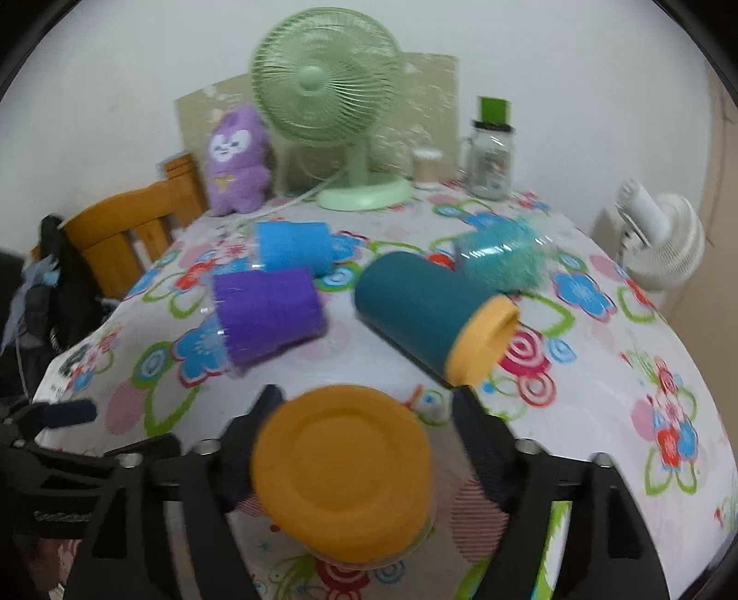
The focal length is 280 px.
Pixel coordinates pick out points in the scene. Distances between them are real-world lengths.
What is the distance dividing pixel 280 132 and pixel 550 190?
616 millimetres

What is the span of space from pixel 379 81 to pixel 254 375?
352 mm

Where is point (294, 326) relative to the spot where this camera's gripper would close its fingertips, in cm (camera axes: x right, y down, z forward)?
(-5.1, -3.0, 6.2)

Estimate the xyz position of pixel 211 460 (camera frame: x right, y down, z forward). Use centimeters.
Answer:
(-4.5, 4.2, 6.5)

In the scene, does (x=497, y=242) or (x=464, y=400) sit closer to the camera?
(x=464, y=400)

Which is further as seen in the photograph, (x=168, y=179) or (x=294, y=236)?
(x=168, y=179)

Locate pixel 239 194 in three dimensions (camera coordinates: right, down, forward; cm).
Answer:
(-23.7, -22.5, 45.5)

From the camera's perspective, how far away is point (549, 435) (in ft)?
0.463

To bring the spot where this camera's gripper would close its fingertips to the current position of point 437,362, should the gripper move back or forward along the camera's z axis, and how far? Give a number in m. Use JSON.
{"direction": "forward", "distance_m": 0.030}

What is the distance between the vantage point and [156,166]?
47.5 centimetres

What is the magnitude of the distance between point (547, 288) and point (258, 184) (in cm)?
49.2

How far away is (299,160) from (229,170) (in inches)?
6.06

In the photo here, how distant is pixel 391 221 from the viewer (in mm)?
381

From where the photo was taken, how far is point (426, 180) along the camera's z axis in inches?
19.05

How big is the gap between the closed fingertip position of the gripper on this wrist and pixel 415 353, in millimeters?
57

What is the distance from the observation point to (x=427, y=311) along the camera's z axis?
0.165 metres

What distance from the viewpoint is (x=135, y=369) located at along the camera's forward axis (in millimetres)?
205

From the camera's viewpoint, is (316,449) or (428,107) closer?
(316,449)

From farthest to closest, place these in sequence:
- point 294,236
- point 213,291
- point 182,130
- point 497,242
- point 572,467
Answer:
point 182,130 > point 294,236 > point 497,242 > point 213,291 > point 572,467

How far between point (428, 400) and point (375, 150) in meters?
0.516

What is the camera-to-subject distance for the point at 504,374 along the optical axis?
18.1 cm

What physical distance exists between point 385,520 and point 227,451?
0.163ft

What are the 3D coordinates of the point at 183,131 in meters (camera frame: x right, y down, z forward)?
(-0.410, -0.413, 0.436)

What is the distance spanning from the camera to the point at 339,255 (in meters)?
0.317

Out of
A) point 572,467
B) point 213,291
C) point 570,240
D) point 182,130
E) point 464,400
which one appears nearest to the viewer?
point 572,467

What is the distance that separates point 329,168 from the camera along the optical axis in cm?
53.5

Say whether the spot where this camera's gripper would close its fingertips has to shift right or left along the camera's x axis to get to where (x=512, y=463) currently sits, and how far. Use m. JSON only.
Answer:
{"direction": "right", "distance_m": 0.041}
